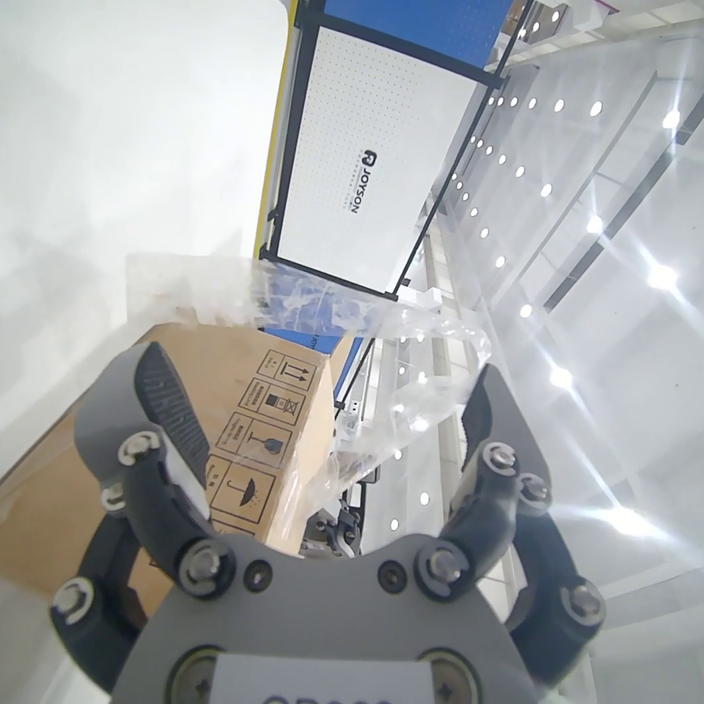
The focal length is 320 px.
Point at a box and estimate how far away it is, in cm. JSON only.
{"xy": [255, 387], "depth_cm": 27.7}
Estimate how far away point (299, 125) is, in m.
2.02
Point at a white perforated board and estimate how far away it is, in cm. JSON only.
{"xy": [382, 101], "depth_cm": 185.0}
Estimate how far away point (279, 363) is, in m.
0.31
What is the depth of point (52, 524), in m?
0.17
